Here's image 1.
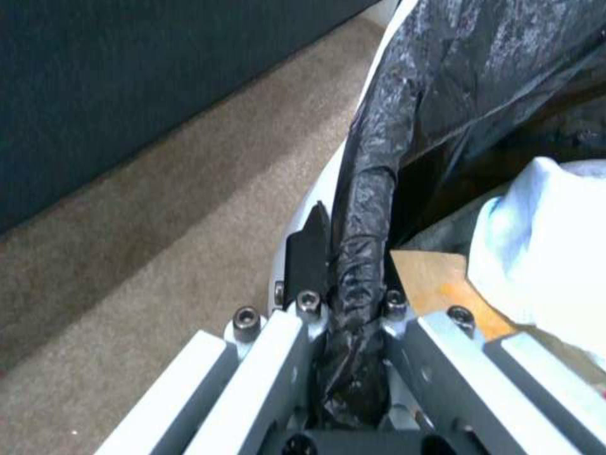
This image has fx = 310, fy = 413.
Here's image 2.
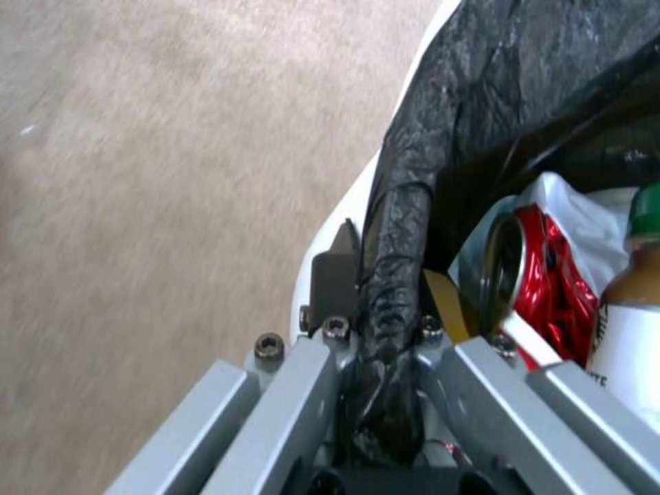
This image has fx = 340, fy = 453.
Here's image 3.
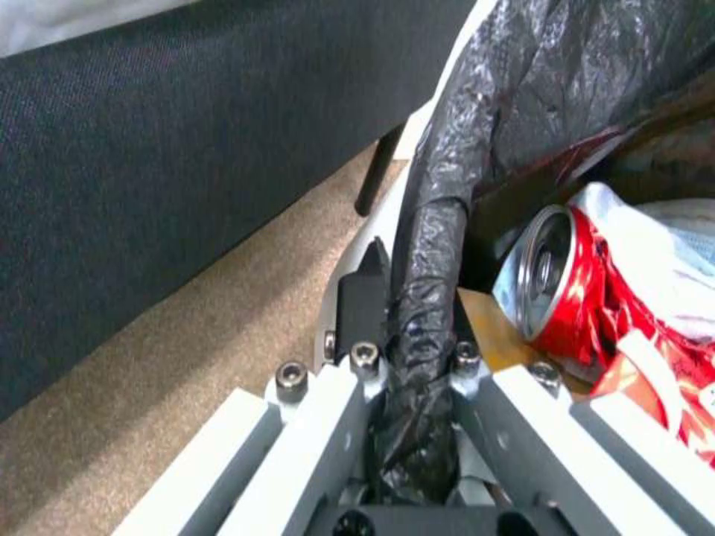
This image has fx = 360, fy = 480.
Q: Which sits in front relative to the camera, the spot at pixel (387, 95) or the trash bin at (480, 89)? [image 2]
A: That's the trash bin at (480, 89).
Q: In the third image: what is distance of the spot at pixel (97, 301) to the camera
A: I'd say 18.8 cm.
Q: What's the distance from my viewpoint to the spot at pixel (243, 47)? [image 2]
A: The camera is 65.4 cm from the spot at pixel (243, 47).
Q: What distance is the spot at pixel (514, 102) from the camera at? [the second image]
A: 12.7 cm from the camera.
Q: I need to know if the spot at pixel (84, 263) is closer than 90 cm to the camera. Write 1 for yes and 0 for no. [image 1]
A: 1
